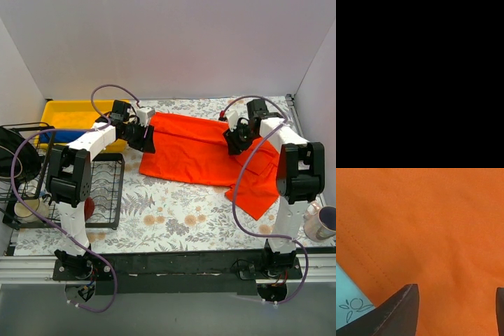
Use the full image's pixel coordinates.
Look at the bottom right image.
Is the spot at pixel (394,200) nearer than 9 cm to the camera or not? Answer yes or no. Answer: No
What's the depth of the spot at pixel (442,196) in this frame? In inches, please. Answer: 7.8 in
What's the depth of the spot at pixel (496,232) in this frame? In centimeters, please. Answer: 21.2 cm
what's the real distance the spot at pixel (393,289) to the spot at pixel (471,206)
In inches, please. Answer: 3.0 in
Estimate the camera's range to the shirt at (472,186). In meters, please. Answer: 0.203 m
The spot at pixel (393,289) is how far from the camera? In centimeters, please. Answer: 19.8 cm
